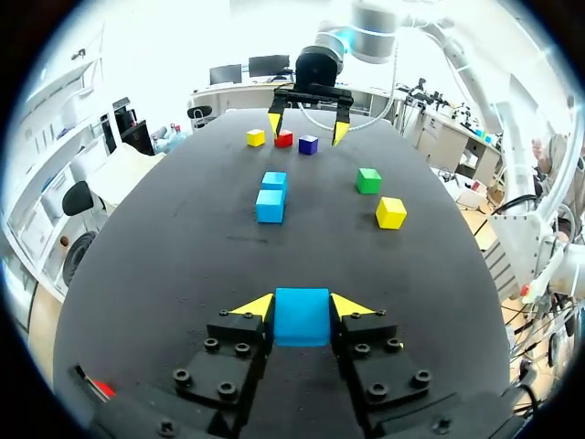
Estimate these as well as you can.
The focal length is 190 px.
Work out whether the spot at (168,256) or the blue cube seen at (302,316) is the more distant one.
the spot at (168,256)
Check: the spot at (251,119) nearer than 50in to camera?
yes
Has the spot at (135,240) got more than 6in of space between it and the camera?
yes
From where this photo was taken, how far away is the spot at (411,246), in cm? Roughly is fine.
22cm
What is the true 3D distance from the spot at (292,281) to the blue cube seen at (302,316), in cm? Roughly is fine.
10cm
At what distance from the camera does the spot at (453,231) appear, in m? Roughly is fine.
0.24m
